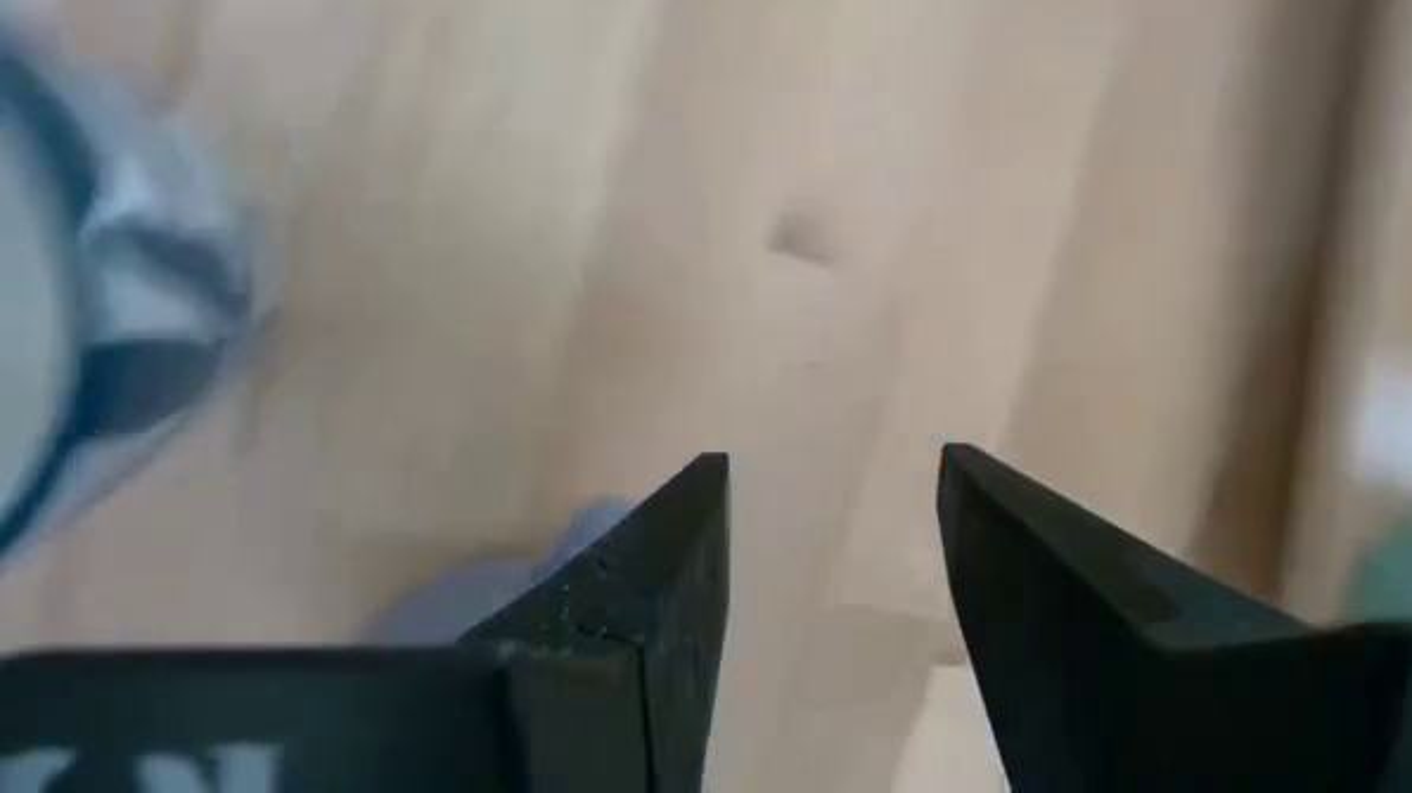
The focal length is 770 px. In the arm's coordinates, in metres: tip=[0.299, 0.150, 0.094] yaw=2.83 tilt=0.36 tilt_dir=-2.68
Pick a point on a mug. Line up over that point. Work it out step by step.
Mug: pixel (103, 294)
Going straight down, the gripper lands at: (692, 391)
Gap right in the image: about -0.085 m
Gap up in the image: about 0.028 m
Image right, in the arm's axes = (cos(yaw), sin(yaw)) = (cos(2.83), sin(2.83)) = (-0.952, 0.307)
Image up, in the arm's axes = (-sin(yaw), cos(yaw)) = (-0.307, -0.952)
Move = gap right * image right + gap up * image up = -0.085 * (-0.952, 0.307) + 0.028 * (-0.307, -0.952) = (0.072, -0.053) m
Goal = tip + move = (0.299, 0.150) + (0.072, -0.053) = (0.371, 0.097) m
Length of the move = sqrt(0.072^2 + (-0.053)^2) = 0.089 m
Already lined up (within 0.02 m)? 0.089 >= 0.02, so no
